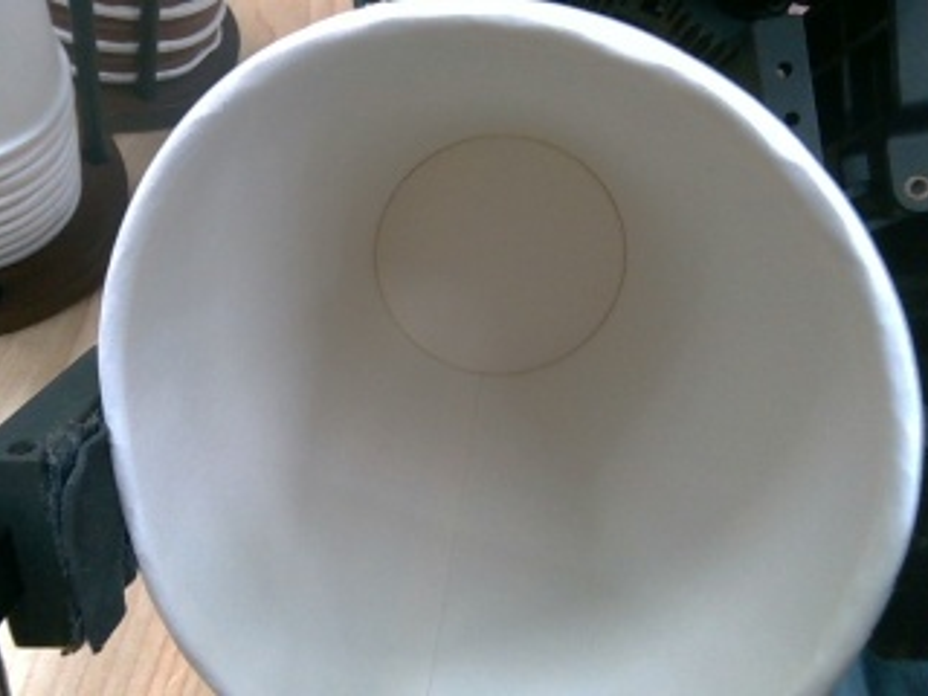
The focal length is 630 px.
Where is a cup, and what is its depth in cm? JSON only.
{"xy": [506, 421], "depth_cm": 12.7}
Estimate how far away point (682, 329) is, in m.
0.095
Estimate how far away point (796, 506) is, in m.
0.072
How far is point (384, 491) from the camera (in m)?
0.107
